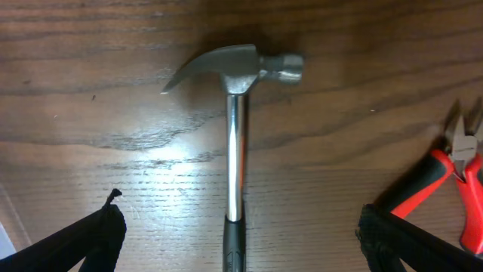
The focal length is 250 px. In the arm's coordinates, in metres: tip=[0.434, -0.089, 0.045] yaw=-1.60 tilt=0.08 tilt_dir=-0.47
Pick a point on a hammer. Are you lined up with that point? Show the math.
Hammer: pixel (235, 136)
Going straight down, the gripper lands at: (236, 164)
Error right in the image ≈ 0.000 m
Error up in the image ≈ 0.017 m
Image right, in the arm's axes = (cos(yaw), sin(yaw)) = (cos(-1.60), sin(-1.60)) = (-0.029, -1.000)
Image up, in the arm's axes = (-sin(yaw), cos(yaw)) = (1.000, -0.029)
Move = error right × image right + error up × image up = 0.000 × (-0.029, -1.000) + 0.017 × (1.000, -0.029) = (0.017, 0.000) m
Goal = tip + move = (0.434, -0.089) + (0.017, 0.000) = (0.451, -0.089) m
Distance to move = √(0.017² + 0.000²) = 0.017 m
Lined up (within 0.02 m)? 0.017 < 0.02, so yes
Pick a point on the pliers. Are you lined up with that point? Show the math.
Pliers: pixel (445, 174)
Going straight down, the gripper lands at: (236, 164)
Error right in the image ≈ 0.117 m
Error up in the image ≈ -0.003 m
Image right, in the arm's axes = (cos(yaw), sin(yaw)) = (cos(-1.60), sin(-1.60)) = (-0.029, -1.000)
Image up, in the arm's axes = (-sin(yaw), cos(yaw)) = (1.000, -0.029)
Move = error right × image right + error up × image up = 0.117 × (-0.029, -1.000) + (-0.003) × (1.000, -0.029) = (-0.006, -0.117) m
Goal = tip + move = (0.434, -0.089) + (-0.006, -0.117) = (0.428, -0.206) m
Distance to move = √((-0.006)² + (-0.117)²) = 0.117 m
Lined up (within 0.02 m)? 0.117 ≥ 0.02, so no
